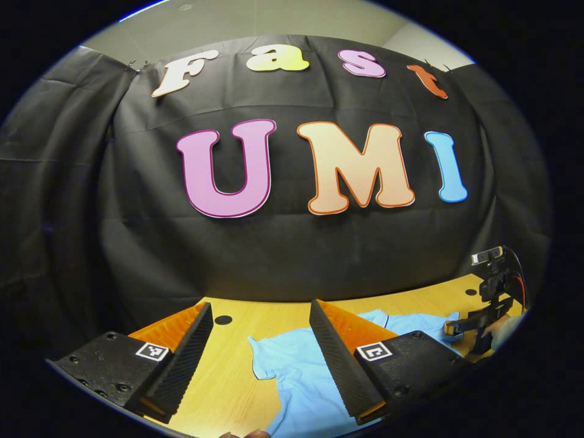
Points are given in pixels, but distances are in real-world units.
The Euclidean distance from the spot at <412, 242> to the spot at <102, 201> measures 111.5 cm.
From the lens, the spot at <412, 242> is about 51.4 cm away.
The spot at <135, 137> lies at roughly 49.6 cm from the camera.
